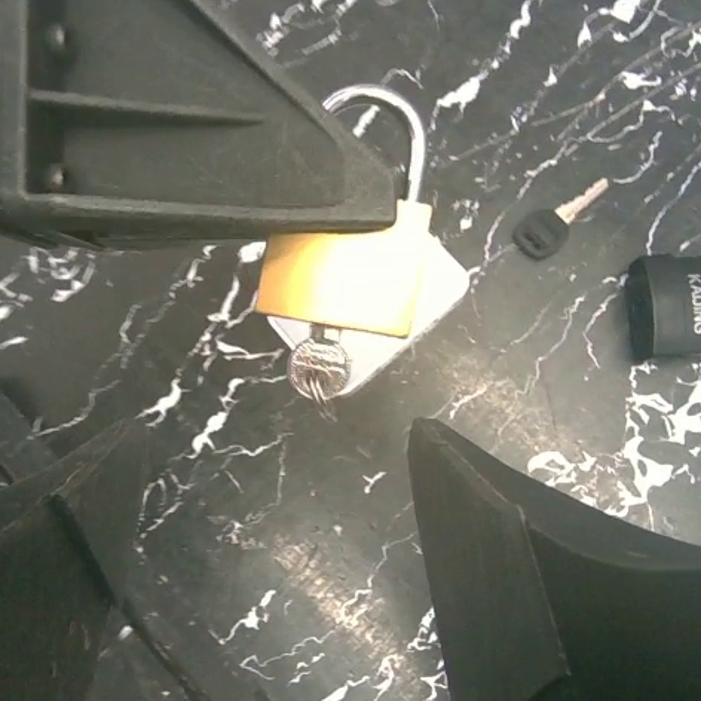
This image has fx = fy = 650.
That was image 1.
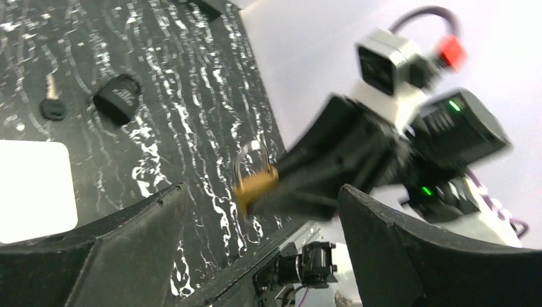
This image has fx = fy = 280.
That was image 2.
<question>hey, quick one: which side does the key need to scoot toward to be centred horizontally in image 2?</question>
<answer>Right</answer>
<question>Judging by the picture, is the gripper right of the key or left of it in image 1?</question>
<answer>Left</answer>
